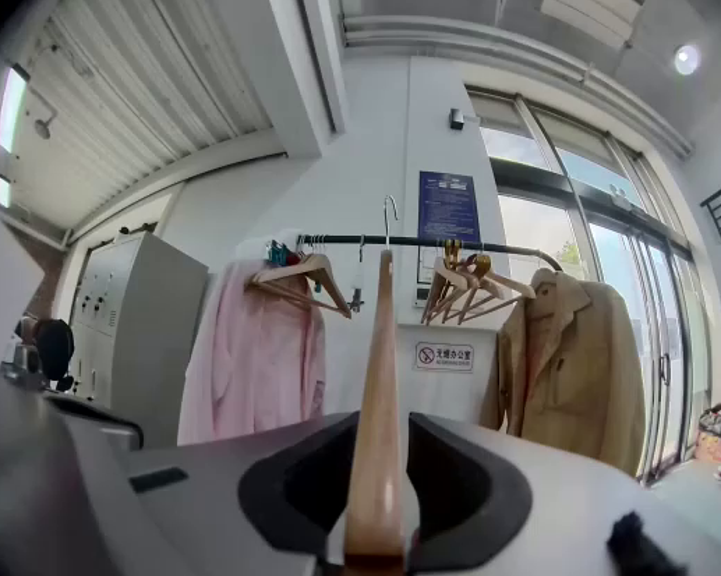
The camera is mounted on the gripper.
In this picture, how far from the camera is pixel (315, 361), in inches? 26.7 inches.
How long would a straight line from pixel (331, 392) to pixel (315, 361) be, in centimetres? 22.9 centimetres.
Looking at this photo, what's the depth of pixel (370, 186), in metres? 1.131 metres.
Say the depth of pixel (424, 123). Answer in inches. 50.8 inches.
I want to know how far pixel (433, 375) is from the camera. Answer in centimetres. 77.3 centimetres.
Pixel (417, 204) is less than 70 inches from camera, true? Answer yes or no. Yes.
